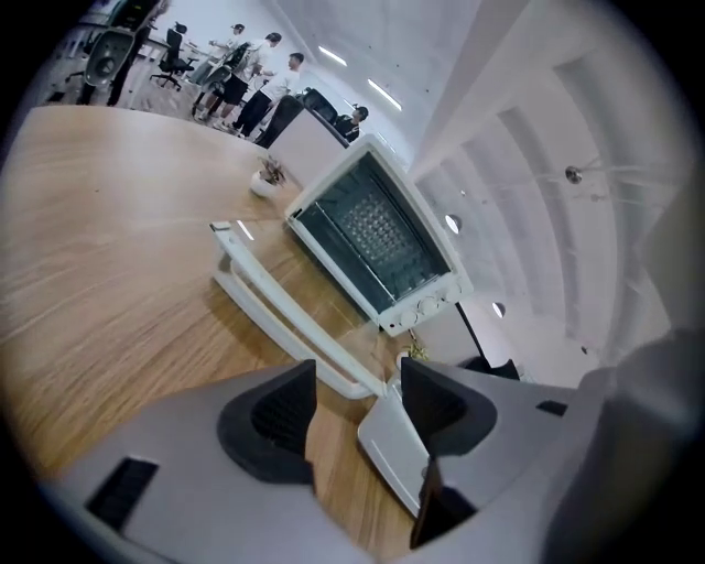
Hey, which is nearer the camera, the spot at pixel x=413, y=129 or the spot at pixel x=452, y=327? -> The spot at pixel x=452, y=327, it seems.
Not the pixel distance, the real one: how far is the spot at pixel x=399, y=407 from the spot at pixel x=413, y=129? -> Close to 546.2 cm.
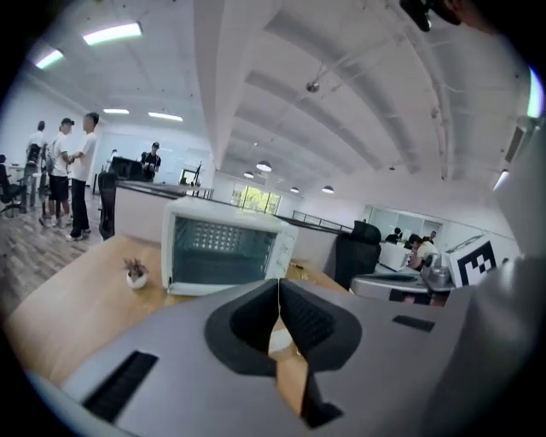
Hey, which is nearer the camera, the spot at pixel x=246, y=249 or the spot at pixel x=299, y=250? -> The spot at pixel x=246, y=249, it seems.
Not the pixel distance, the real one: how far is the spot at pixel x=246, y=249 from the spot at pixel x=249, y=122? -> Close to 439.6 cm.
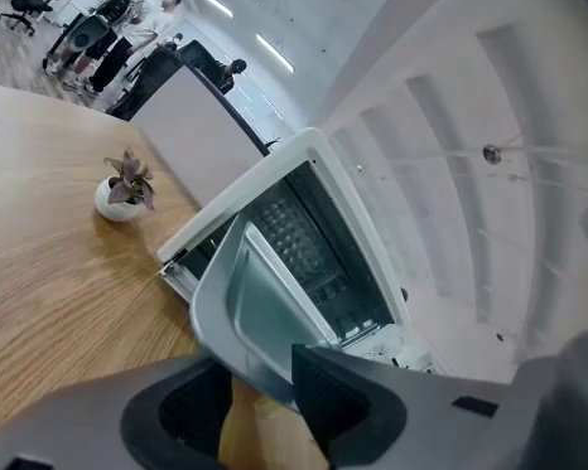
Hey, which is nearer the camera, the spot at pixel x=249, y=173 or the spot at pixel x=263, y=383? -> The spot at pixel x=263, y=383, it seems.
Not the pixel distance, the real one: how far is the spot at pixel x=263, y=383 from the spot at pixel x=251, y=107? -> Close to 542.4 cm.
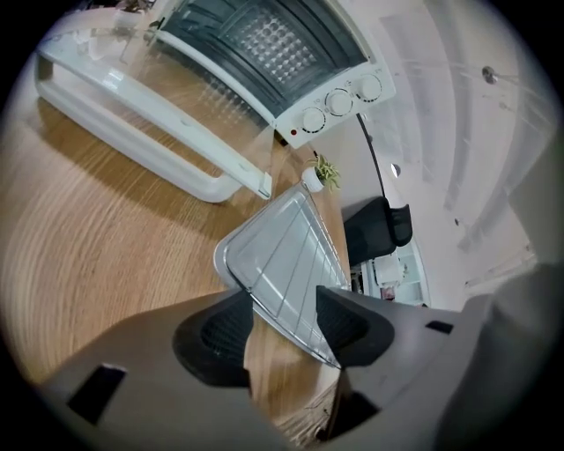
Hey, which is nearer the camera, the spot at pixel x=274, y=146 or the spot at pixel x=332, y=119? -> The spot at pixel x=332, y=119, it seems.
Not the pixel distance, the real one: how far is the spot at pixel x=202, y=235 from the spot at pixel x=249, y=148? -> Close to 16.0 cm.
